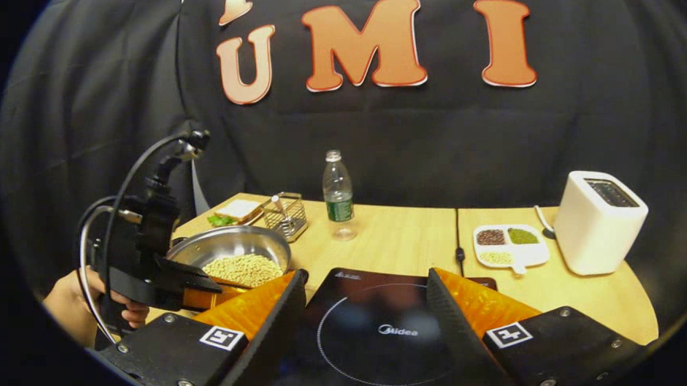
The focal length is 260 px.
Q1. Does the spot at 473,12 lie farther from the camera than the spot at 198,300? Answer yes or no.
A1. yes

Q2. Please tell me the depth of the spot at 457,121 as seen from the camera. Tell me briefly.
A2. 22.2 inches from the camera.

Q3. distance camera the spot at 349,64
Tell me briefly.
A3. 23.1 inches from the camera.

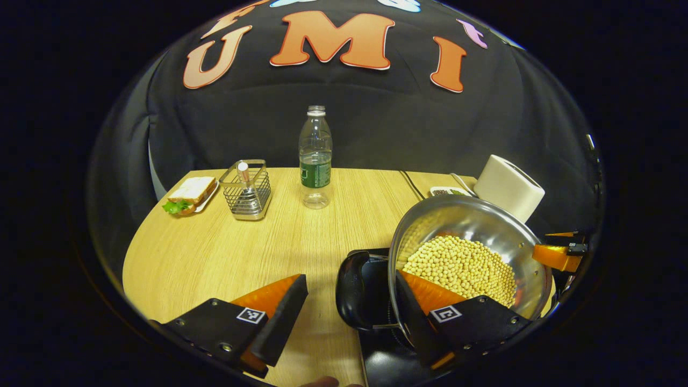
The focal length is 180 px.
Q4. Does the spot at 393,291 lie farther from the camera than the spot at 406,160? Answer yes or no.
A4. no

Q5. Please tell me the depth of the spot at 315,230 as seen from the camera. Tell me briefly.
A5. 12.3 inches from the camera.

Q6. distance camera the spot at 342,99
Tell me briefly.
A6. 17.6 inches from the camera.

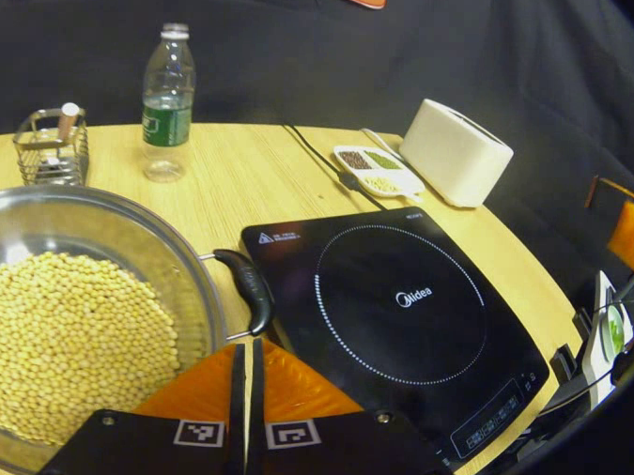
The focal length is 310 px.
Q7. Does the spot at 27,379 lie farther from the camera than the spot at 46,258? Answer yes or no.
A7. no

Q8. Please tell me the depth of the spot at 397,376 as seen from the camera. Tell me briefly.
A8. 7.7 inches from the camera.

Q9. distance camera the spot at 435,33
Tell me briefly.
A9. 24.2 inches from the camera.

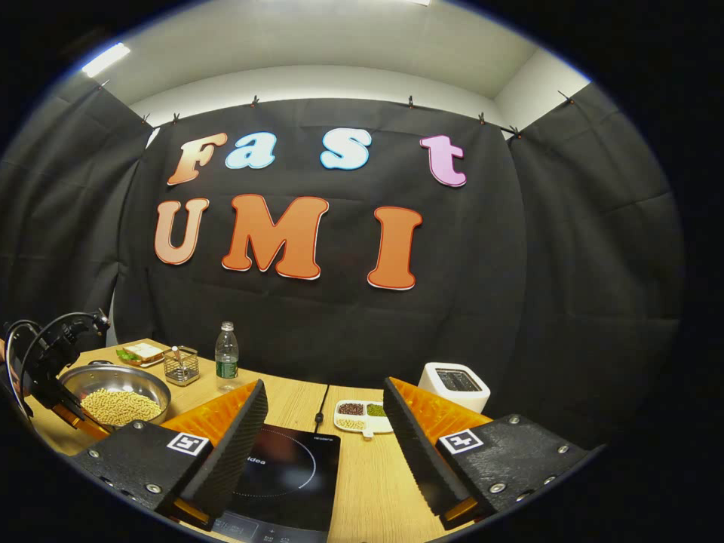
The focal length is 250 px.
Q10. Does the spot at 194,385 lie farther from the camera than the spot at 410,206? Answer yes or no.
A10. no

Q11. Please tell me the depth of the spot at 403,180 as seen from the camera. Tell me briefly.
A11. 29.7 inches from the camera.

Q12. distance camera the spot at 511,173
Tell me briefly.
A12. 32.2 inches from the camera.

